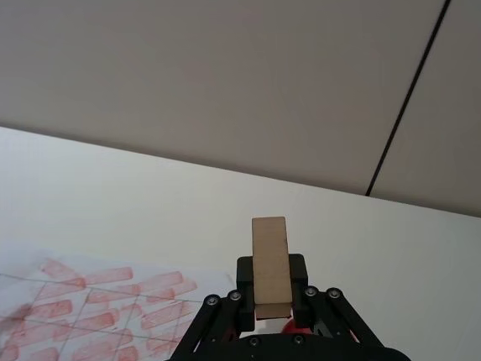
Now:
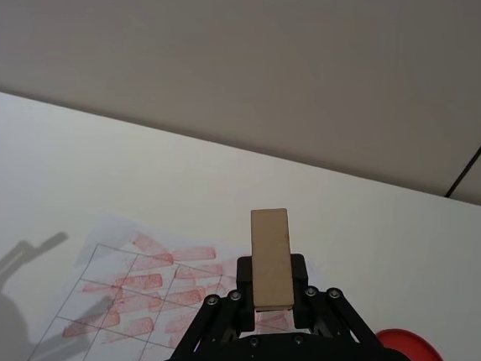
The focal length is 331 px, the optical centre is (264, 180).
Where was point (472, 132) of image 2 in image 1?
[374, 133]
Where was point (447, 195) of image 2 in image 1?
[367, 193]
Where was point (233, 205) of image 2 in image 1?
[154, 222]
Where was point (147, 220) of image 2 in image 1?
[59, 245]
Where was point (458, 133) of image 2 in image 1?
[363, 135]
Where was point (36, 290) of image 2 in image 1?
out of view
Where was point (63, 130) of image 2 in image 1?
out of view
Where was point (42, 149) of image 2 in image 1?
out of view
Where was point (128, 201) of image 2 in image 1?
[39, 228]
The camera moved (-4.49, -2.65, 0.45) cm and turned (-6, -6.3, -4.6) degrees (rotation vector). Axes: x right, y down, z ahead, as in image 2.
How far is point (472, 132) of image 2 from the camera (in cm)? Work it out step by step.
In image 1: (374, 133)
Lens distortion: small
Without the rotation = (374, 133) rotated by (6, 6.3, 4.6) degrees = (424, 105)
Shift in x = 424 - 472 = -48 px
Pixels from centre = 424 - 264 = 160 px
Depth = (focal length * move right - pixels from centre * move ahead) / shift = (331 * (-4.49) - 160 * 0.45) / (-48) = (-1486.19 - 72) / (-48) = -1558.19 / (-48) = 32.5 cm
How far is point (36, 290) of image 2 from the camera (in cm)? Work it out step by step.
In image 1: out of view, so can't triangulate
Depth: about 29.0 cm
